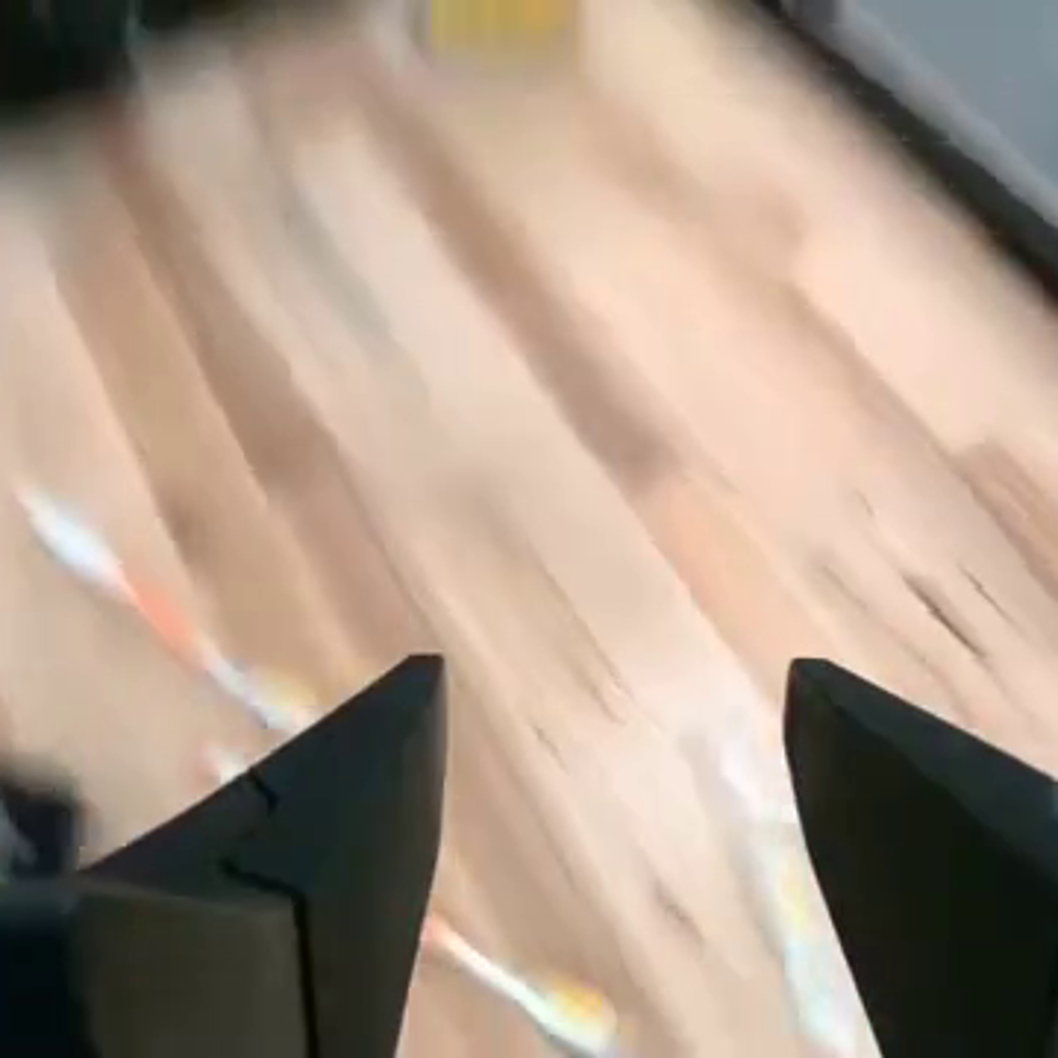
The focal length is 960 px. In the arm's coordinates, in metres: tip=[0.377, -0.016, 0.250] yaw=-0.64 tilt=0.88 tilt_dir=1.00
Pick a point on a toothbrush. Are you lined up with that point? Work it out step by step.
Toothbrush: pixel (77, 548)
Spot straight below the gripper: (618, 952)
Offset right in the image ~ -0.232 m
Offset up in the image ~ 0.165 m
Image right, in the arm's axes = (cos(yaw), sin(yaw)) = (cos(-0.64), sin(-0.64)) = (0.802, -0.597)
Image up, in the arm's axes = (-sin(yaw), cos(yaw)) = (0.597, 0.802)
Move = offset right * image right + offset up * image up = -0.232 * (0.802, -0.597) + 0.165 * (0.597, 0.802) = (-0.088, 0.271) m
New position = tip + move = (0.377, -0.016) + (-0.088, 0.271) = (0.289, 0.255) m
Length of the move = sqrt((-0.088)**2 + 0.271**2) = 0.285 m
Lined up (within 0.02 m)? 0.285 >= 0.02, so no
